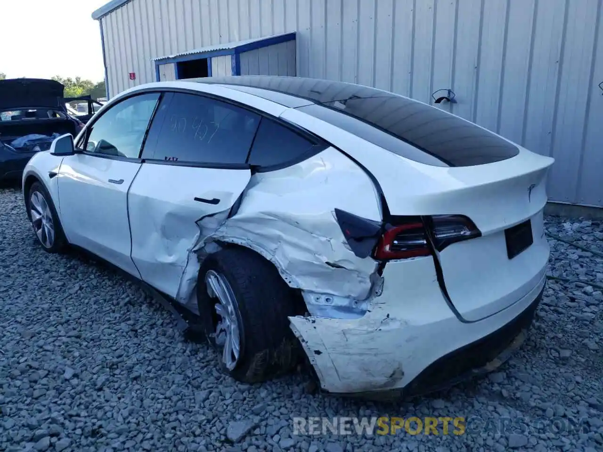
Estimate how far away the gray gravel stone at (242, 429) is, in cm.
231.8
